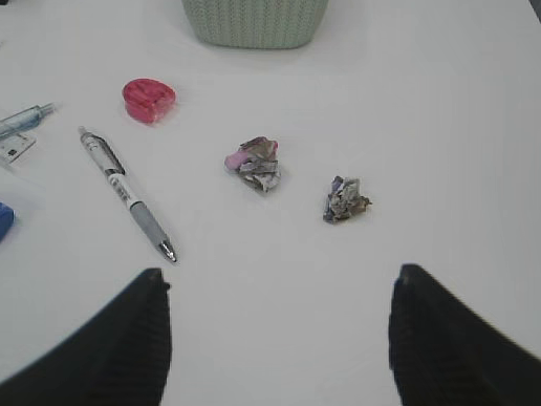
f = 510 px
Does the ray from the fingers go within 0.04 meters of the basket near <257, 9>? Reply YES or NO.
YES

